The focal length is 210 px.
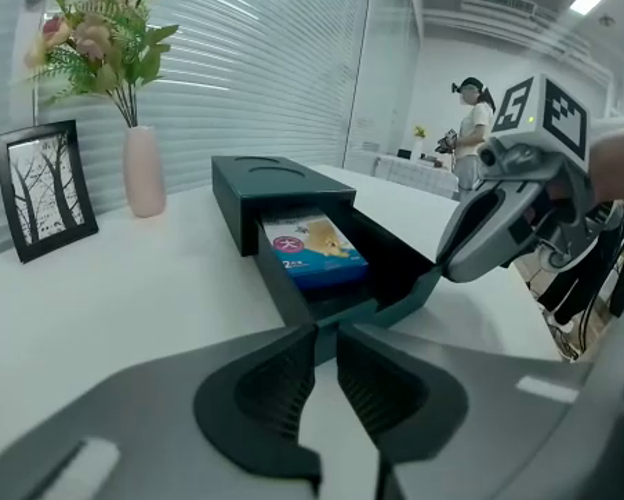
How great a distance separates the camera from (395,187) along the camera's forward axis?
654 mm

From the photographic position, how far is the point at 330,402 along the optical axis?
0.117 m

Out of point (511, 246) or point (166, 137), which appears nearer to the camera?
point (511, 246)

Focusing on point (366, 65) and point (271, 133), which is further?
point (366, 65)

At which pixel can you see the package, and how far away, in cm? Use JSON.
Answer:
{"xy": [314, 249], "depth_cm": 19.0}

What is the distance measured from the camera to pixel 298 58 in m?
0.474

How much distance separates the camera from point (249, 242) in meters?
0.220

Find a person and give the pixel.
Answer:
(470, 112)

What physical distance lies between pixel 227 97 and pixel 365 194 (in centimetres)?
41.1

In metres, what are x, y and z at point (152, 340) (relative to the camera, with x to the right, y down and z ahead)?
(-0.115, 0.069, 0.128)

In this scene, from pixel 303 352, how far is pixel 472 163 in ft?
6.357

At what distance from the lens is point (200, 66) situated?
0.292 meters

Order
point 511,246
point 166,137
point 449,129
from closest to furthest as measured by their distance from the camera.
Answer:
point 511,246 → point 166,137 → point 449,129

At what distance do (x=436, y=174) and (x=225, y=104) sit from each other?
1.603 meters

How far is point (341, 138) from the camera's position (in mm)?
897

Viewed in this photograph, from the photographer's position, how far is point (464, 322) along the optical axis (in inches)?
6.95

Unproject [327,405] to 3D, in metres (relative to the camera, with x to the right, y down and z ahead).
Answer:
(0.009, 0.096, 0.115)

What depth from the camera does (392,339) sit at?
84 mm

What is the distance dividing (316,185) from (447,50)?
11.987ft
